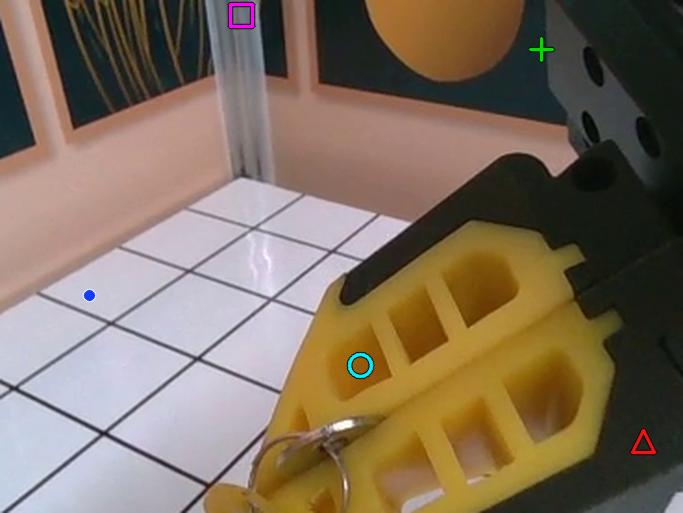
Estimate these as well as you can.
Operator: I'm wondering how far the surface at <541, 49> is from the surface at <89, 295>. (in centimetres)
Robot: approximately 48.3 cm
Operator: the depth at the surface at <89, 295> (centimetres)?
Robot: approximately 68.9 cm
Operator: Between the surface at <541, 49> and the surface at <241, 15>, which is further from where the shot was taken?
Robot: the surface at <241, 15>
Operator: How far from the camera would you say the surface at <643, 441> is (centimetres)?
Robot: approximately 8.8 cm
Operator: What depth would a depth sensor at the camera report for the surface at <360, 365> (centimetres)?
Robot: approximately 12.1 cm
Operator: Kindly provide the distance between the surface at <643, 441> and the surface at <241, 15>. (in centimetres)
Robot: approximately 84.0 cm
